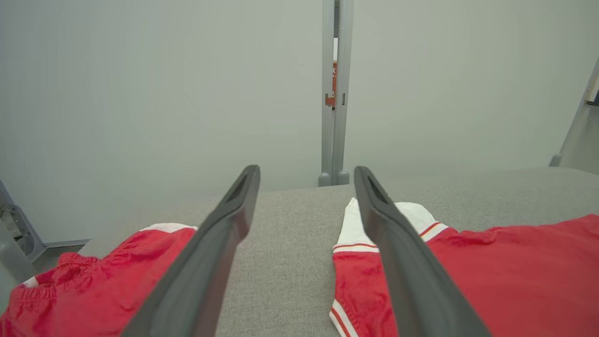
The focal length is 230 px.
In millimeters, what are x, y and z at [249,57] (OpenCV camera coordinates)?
(-135, -279, 606)

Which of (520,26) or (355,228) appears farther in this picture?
(520,26)

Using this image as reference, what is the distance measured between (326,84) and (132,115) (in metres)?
0.554

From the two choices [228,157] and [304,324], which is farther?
[228,157]

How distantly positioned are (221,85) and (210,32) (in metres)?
0.132

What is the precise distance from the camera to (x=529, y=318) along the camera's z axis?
20.7cm

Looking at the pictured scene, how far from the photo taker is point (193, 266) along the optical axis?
2.42 inches

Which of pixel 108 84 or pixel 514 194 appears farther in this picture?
pixel 108 84

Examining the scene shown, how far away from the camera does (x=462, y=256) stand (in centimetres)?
27.5

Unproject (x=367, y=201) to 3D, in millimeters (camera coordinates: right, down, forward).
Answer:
(26, 15, 86)

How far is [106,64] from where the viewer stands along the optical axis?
56.2 centimetres

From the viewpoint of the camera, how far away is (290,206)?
0.392 meters

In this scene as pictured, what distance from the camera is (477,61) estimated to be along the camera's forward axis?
2.281ft

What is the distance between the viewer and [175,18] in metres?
0.546

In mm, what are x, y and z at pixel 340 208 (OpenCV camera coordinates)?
(69, 78, 381)

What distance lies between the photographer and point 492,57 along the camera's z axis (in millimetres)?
696

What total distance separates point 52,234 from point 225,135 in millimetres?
698

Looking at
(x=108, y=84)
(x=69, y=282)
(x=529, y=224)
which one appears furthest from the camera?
(x=108, y=84)

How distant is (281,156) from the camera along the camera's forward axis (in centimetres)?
73.6

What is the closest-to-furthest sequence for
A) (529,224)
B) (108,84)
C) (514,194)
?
(529,224)
(514,194)
(108,84)

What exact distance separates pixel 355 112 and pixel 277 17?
13.53 inches

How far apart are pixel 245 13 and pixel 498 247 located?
682 mm

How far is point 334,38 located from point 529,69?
686 millimetres
